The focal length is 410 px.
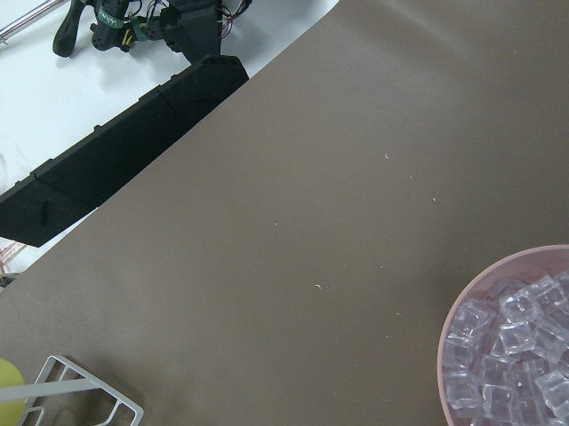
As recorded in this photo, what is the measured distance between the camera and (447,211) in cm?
43.9

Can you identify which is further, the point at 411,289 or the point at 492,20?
the point at 492,20

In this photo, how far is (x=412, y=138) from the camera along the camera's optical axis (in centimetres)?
47.1

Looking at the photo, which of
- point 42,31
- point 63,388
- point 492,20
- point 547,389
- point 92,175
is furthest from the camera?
point 42,31

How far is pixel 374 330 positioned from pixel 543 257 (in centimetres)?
16.8

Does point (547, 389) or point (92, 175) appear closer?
point (547, 389)

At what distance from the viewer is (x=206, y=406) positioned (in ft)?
1.421

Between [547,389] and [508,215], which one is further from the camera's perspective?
[508,215]

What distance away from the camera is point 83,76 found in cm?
74.3

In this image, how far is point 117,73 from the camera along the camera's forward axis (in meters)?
0.726

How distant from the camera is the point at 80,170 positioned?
53.4 centimetres

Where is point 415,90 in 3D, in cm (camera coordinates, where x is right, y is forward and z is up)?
(15.4, 48.7, 14.7)

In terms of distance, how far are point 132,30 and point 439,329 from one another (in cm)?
61.3

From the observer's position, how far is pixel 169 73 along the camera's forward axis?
70.0 centimetres

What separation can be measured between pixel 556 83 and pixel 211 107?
41.7 cm

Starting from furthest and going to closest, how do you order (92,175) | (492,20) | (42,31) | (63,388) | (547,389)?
(42,31), (92,175), (492,20), (63,388), (547,389)

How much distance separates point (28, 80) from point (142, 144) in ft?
1.309

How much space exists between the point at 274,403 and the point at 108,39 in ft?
1.965

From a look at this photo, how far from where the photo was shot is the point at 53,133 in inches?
28.28

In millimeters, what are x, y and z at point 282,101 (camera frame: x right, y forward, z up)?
(-3, 521, 144)

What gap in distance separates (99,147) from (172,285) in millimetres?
199

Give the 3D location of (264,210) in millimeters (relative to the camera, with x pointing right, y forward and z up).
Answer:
(-24, 484, 5)

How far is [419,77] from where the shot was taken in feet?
1.611
